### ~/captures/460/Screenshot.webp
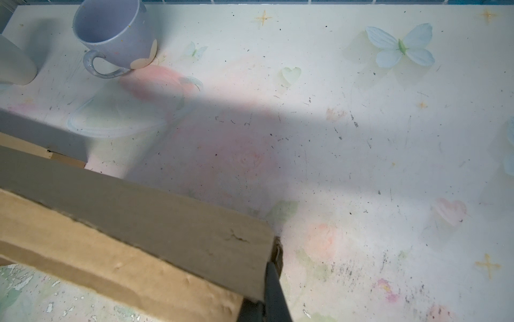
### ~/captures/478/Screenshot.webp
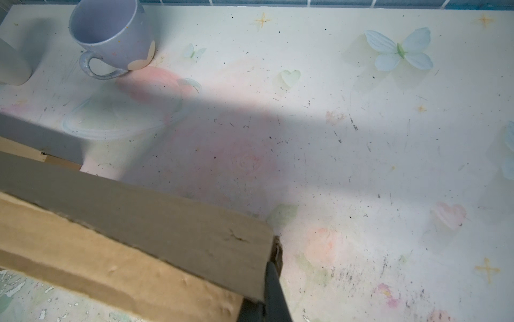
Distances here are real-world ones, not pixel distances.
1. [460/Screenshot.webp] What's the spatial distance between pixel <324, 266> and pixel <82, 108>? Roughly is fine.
508 mm.
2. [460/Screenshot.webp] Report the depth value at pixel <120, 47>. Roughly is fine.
296 mm.
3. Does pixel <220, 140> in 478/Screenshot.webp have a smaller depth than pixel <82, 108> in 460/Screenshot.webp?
Yes.
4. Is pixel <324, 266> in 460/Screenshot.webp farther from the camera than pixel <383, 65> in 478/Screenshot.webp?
No.
